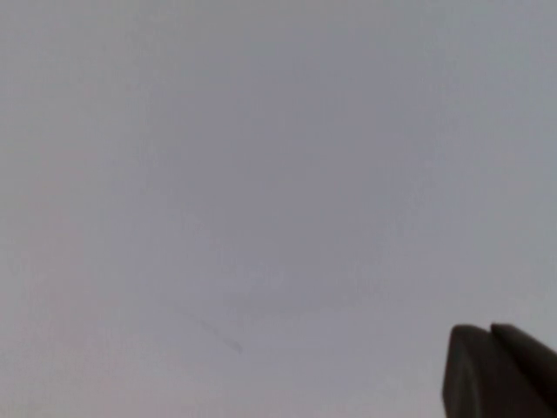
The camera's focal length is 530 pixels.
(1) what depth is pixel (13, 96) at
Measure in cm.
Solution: That's 49.7 cm.
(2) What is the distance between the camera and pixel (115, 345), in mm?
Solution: 545 mm, roughly.
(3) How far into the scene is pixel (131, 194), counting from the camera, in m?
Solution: It's roughly 0.511 m from the lens.
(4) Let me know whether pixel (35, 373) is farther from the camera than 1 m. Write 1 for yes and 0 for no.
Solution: 0
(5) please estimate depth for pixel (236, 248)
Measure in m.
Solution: It's roughly 0.515 m from the lens.
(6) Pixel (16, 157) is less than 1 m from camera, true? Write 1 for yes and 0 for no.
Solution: 1
